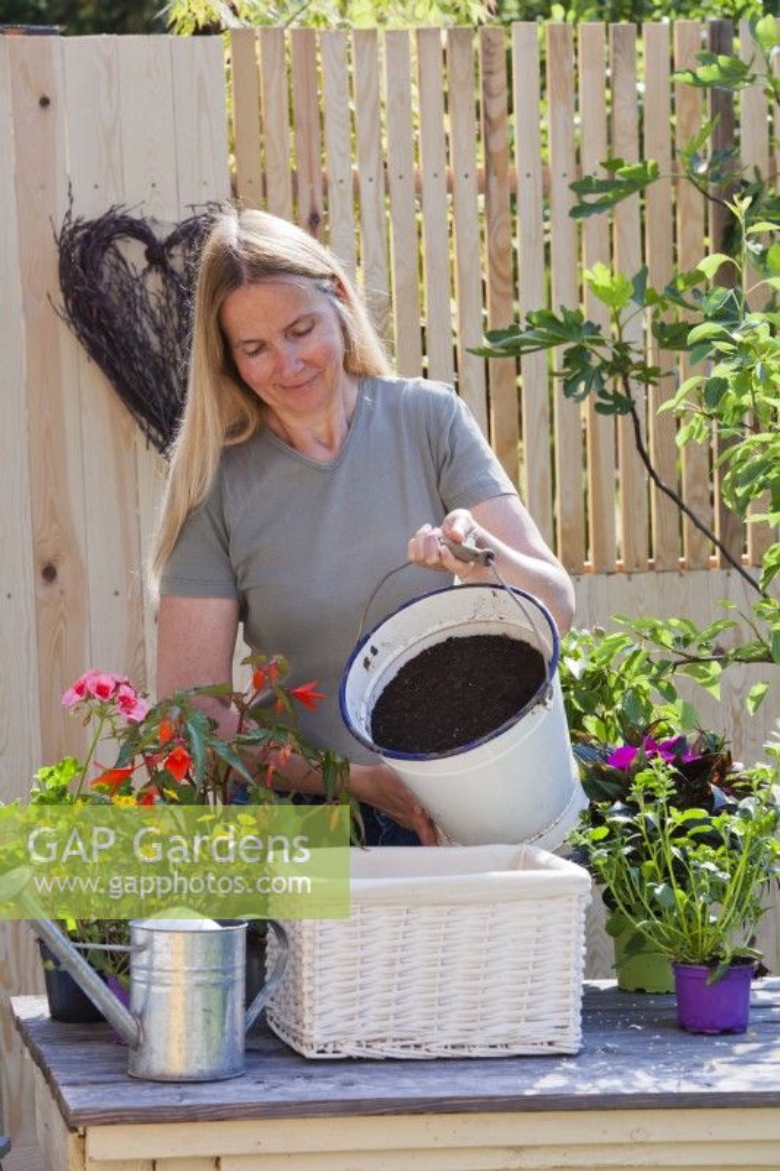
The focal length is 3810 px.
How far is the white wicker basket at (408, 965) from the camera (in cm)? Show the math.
Endpoints: (288, 951), (585, 951)
Actual span ~ 33.5 cm
Span in the image = 585 - 288 = 297 px
Distance = focal length * actual span / span in the image = 3810 * 33.5 / 297 = 429.7 cm
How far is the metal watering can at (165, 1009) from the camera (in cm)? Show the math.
Endpoints: (39, 938), (288, 938)
Actual span ~ 27.3 cm
Span in the image = 288 - 39 = 249 px
Distance = focal length * actual span / span in the image = 3810 * 27.3 / 249 = 417.7 cm
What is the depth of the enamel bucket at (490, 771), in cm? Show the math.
Endpoints: (462, 586), (462, 845)
Actual span ~ 30.4 cm
Span in the image = 845 - 586 = 259 px
Distance = focal length * actual span / span in the image = 3810 * 30.4 / 259 = 447.2 cm
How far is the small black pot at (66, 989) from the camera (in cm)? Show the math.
Endpoints: (38, 939), (102, 1020)
Actual span ~ 12.4 cm
Span in the image = sqrt((102 - 38)**2 + (1020 - 939)**2) = 103 px
Distance = focal length * actual span / span in the image = 3810 * 12.4 / 103 = 458.7 cm
